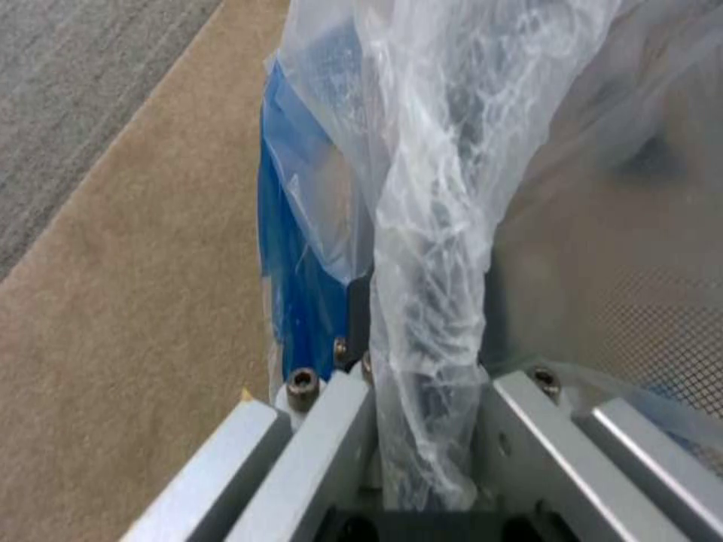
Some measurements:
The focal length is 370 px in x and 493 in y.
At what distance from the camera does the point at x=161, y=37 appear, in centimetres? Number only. 52.4
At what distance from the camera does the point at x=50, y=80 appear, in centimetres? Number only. 48.1
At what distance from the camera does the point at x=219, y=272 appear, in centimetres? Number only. 40.4
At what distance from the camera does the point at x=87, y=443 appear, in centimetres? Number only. 33.4
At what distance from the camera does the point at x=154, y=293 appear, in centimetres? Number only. 38.9
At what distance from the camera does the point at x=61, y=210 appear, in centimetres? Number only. 41.2
